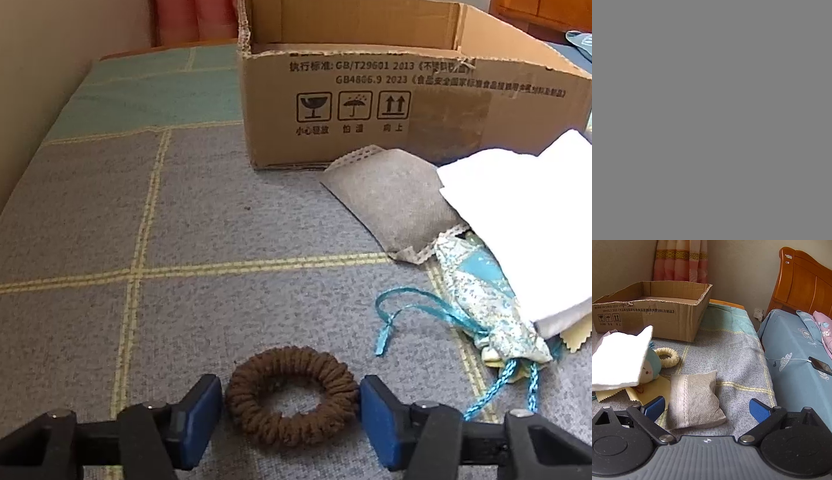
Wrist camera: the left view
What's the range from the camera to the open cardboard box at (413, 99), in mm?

244

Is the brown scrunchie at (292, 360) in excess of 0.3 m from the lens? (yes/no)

no

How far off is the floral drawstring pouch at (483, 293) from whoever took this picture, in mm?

167

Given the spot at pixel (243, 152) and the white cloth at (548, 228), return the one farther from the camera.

spot at pixel (243, 152)

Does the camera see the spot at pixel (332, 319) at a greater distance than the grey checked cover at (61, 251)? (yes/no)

no

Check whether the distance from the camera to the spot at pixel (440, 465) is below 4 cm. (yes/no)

no

